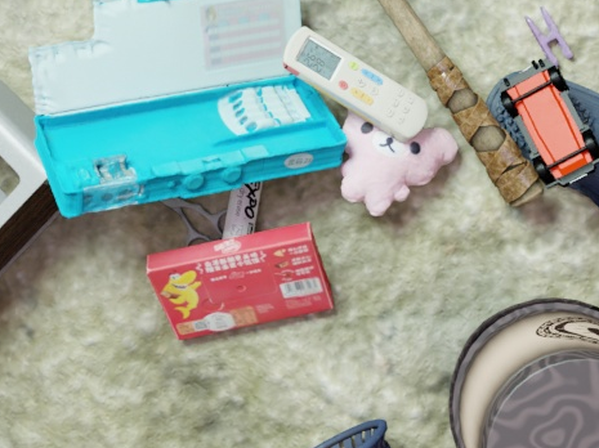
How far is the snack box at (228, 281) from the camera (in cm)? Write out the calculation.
Opposite edges: (158, 298), (322, 265)
Physical span ≈ 13.5 cm
Span in the image = √((322 − 158)² + (298 − 265)²) = 167 px
Focal length ≈ 1180 px
Distance = focal length × physical span / span in the image = 1180 × 13.5 / 167 = 95.4 cm
